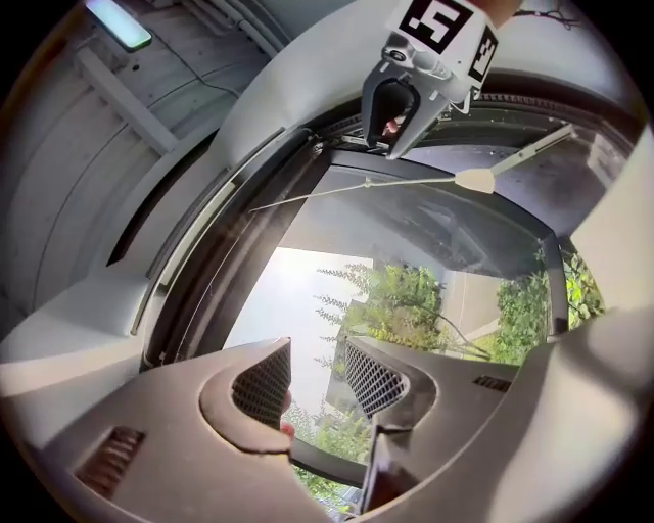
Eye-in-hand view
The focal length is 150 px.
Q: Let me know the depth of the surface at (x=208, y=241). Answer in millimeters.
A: The depth of the surface at (x=208, y=241) is 248 millimeters.
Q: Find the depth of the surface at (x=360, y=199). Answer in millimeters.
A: The surface at (x=360, y=199) lies at roughly 365 millimeters from the camera.
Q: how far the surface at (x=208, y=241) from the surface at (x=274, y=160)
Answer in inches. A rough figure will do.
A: distance from the surface at (x=208, y=241) to the surface at (x=274, y=160) is roughly 10 inches
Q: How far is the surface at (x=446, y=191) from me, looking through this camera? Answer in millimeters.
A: The camera sees the surface at (x=446, y=191) at a depth of 335 millimeters.
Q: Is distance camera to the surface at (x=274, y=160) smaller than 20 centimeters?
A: No.
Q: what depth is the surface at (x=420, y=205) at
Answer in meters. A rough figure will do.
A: From the lens, the surface at (x=420, y=205) is about 0.34 meters away.
